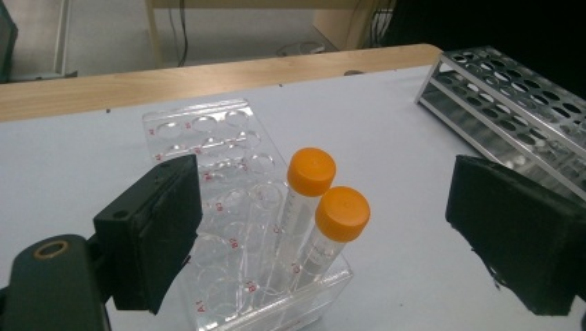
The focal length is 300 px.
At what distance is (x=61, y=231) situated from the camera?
0.713 feet

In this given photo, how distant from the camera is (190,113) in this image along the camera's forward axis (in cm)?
22.0

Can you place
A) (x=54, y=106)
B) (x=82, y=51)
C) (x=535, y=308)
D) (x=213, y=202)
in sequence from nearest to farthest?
1. (x=535, y=308)
2. (x=213, y=202)
3. (x=54, y=106)
4. (x=82, y=51)

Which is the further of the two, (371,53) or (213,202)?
(371,53)

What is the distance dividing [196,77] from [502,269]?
1.327ft

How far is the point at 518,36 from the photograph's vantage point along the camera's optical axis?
953mm

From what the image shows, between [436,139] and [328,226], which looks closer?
[328,226]

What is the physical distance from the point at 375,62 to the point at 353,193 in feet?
1.488

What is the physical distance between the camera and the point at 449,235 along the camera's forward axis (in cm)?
26.9

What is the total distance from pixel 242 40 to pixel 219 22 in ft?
0.911

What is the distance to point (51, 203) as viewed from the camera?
231mm

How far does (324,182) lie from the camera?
0.131 meters

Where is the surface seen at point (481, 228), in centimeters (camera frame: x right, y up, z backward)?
(5.5, -1.8, -8.7)

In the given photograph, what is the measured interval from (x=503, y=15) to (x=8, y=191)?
1.293 meters

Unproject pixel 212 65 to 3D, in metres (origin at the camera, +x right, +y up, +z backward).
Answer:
(-0.117, 0.145, -0.433)

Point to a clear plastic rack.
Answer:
(228,200)

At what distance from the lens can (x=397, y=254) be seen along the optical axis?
0.812 feet

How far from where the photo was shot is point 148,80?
38.7cm
